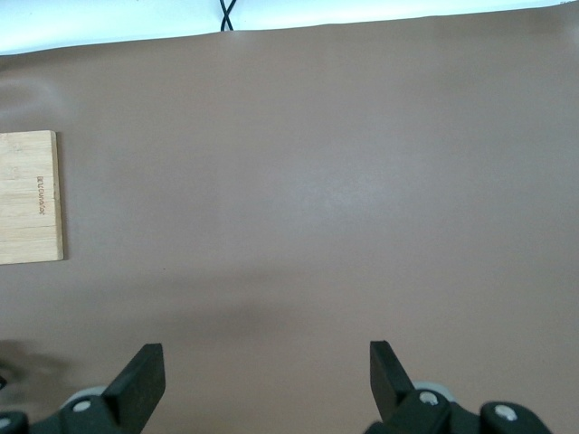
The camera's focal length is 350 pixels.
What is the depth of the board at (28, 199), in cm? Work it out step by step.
Actual span ≈ 23.5 cm
Endpoints: (25, 132), (31, 261)
Span in the image = √((31 - 25)² + (261 - 132)²) = 129 px
Distance = focal length × actual span / span in the image = 350 × 23.5 / 129 = 63.8 cm
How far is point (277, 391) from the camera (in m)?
0.64
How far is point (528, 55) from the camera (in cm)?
64.0
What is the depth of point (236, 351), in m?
0.64
